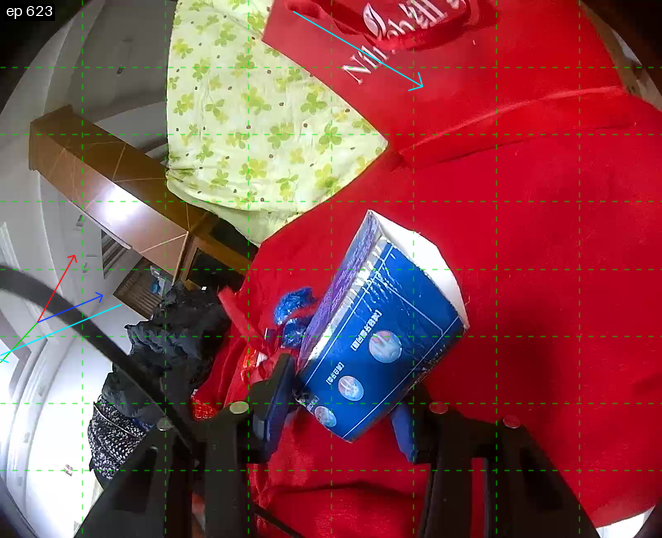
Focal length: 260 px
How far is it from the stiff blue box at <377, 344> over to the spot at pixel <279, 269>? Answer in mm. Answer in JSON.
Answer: {"result_mm": 726}
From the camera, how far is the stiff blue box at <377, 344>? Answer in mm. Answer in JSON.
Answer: {"result_mm": 80}
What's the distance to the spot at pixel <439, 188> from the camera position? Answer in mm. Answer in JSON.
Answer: {"result_mm": 285}
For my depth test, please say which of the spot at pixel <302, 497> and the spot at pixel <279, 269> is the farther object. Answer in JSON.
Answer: {"result": "spot at pixel <279, 269>"}
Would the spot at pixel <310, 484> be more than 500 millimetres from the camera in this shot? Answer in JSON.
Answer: {"result": false}
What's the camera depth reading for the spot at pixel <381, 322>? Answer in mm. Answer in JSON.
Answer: {"result_mm": 78}
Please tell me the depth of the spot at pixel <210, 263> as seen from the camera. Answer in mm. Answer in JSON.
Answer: {"result_mm": 1192}
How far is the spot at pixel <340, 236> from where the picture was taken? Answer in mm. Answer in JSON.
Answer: {"result_mm": 514}
